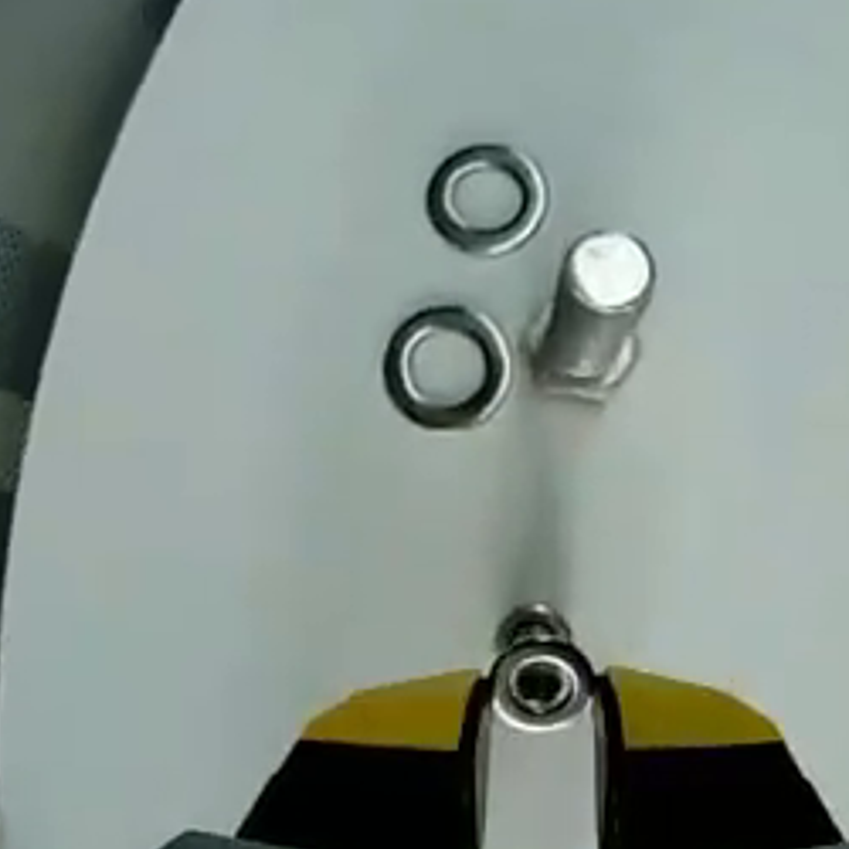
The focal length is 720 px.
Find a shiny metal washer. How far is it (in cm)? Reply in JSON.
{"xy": [477, 161], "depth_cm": 21.8}
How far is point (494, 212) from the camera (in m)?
0.21
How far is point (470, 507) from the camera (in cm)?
19.6
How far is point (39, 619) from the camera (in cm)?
18.7
